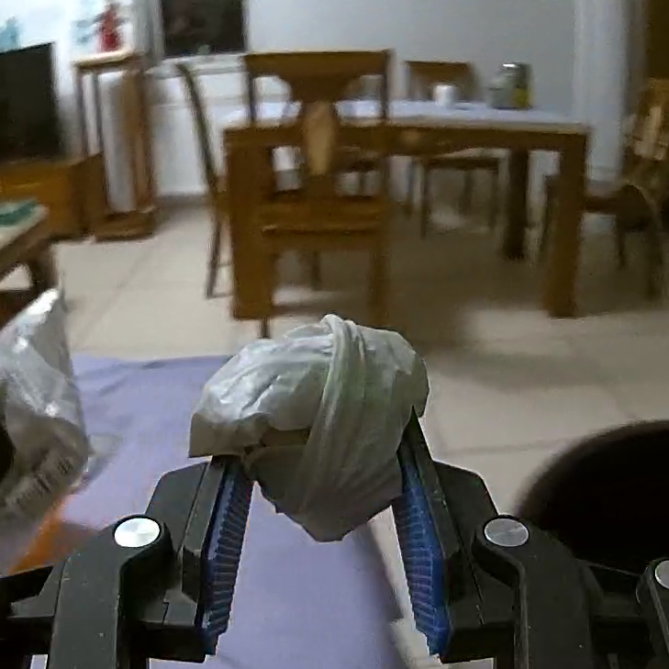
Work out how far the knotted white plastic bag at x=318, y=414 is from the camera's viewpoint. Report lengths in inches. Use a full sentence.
The depth of the knotted white plastic bag at x=318, y=414 is 4.5 inches.
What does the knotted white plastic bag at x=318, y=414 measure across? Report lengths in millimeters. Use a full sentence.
A grasp on the knotted white plastic bag at x=318, y=414 requires a jaw opening of about 43 millimeters.
